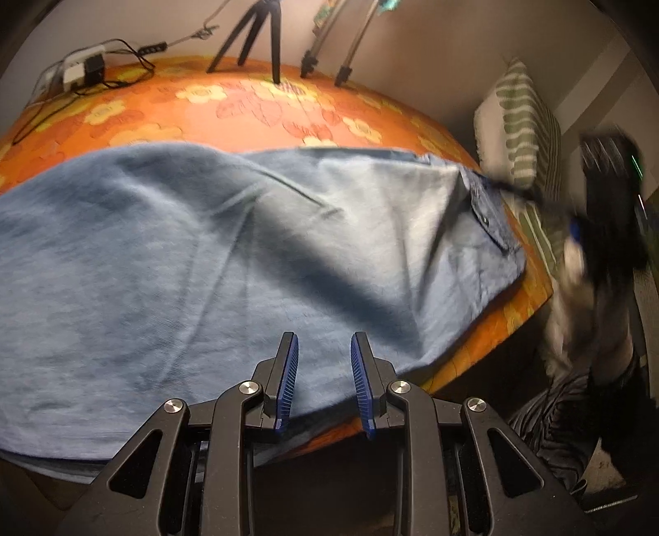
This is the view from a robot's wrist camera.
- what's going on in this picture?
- a light blue denim garment is spread out on an orange floral surface in front of a gripper, with a small tripod and cables at the back and a person's arm next to a blurry dark device on the right.
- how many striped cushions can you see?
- there's one striped cushion.
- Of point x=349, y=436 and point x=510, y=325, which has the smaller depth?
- point x=349, y=436
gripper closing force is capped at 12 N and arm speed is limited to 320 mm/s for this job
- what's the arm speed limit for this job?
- 320 mm/s
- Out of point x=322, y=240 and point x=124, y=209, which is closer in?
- point x=124, y=209
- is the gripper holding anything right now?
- no, its jaws are open with nothing between them.
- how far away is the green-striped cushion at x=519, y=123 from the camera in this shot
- around 48.3 cm
